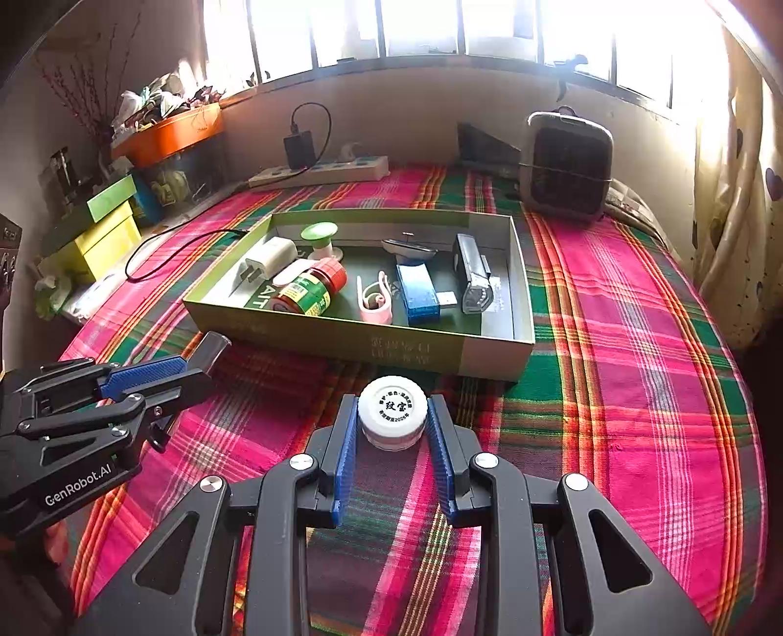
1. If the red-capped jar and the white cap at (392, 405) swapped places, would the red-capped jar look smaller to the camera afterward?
no
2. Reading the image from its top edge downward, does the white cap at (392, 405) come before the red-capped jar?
no
